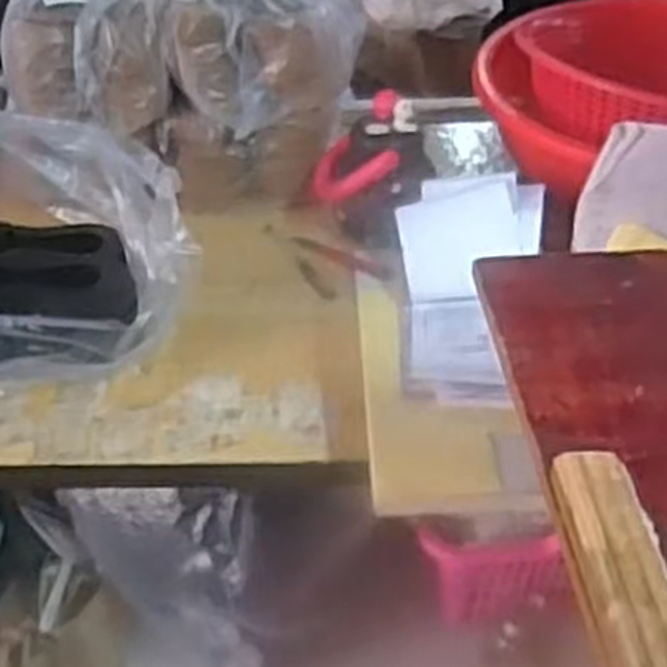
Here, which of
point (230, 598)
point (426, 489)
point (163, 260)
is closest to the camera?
point (426, 489)

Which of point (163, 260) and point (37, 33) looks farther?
point (37, 33)

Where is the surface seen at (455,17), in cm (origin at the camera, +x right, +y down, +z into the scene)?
(28.5, -73.9, 256.4)

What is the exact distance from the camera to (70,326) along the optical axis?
995 millimetres

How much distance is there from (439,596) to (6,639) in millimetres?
487

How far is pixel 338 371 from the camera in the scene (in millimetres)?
1081

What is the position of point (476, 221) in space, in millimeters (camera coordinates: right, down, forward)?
(145, -115, 1137)

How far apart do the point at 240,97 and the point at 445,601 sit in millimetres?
605

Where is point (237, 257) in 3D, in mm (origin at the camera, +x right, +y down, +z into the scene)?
(-110, -88, 1258)

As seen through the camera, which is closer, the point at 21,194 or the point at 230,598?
the point at 230,598

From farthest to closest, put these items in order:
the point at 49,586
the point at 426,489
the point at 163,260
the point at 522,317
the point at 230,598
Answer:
the point at 49,586 → the point at 230,598 → the point at 163,260 → the point at 426,489 → the point at 522,317

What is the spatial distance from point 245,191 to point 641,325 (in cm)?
64.5

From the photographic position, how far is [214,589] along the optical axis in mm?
1156

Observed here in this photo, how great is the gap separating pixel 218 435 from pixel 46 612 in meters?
0.413

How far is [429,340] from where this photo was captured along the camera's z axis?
42.11 inches

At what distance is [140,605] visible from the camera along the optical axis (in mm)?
1231

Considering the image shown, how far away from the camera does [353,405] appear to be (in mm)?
1036

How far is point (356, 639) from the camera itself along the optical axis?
1268 millimetres

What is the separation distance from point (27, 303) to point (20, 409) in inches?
4.03

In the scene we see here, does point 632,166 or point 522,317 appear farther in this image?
point 632,166

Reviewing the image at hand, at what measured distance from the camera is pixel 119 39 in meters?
1.170

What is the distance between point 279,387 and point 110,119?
1.272 feet

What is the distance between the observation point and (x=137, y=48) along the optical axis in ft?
3.867
